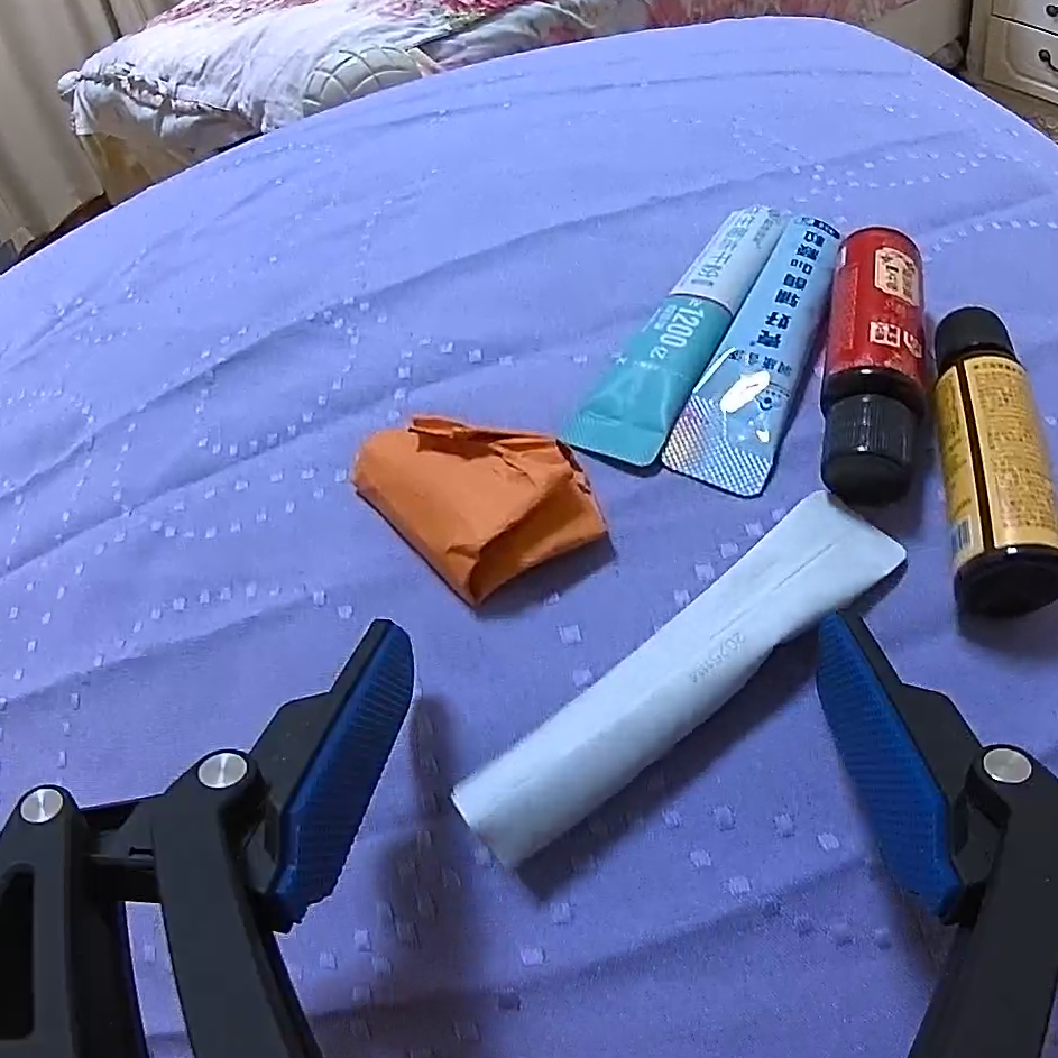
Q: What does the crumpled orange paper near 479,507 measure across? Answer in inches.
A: Around 1.6 inches across.
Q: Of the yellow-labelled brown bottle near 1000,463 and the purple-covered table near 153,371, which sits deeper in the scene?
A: I think the purple-covered table.
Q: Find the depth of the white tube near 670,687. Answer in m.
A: Its depth is about 0.109 metres.
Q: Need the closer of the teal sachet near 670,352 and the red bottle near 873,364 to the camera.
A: It's the red bottle.
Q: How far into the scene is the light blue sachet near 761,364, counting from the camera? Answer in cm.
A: It's roughly 15.7 centimetres from the lens.
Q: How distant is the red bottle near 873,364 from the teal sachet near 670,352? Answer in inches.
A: It's about 1.9 inches.
